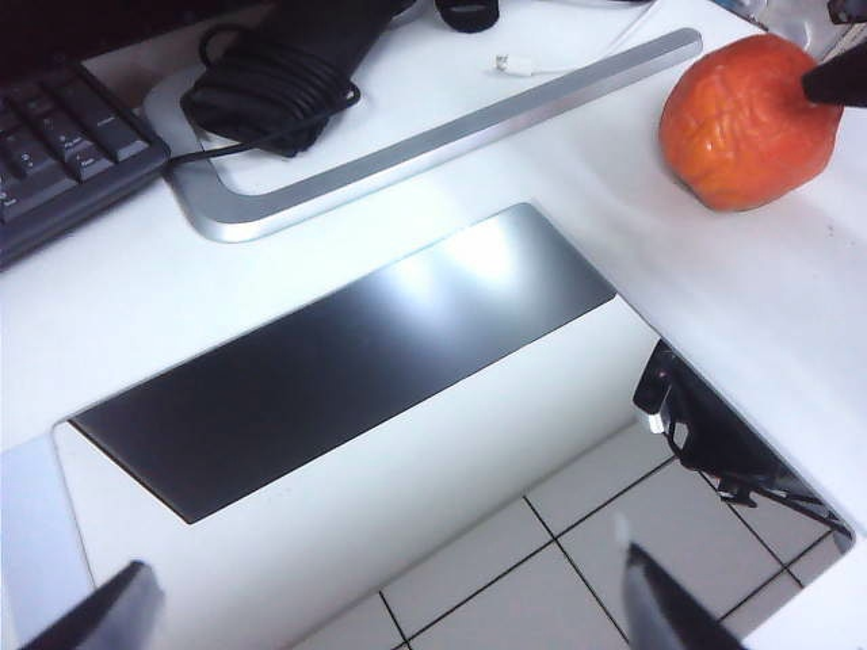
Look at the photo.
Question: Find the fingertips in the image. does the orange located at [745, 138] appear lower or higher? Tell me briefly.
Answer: The orange located at [745, 138] is higher in the image.

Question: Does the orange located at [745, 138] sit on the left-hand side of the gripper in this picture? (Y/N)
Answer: N.

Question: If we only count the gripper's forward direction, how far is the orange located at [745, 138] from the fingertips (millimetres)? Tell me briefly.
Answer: The approach depth from the fingertips to the orange located at [745, 138] is about 203 millimetres.

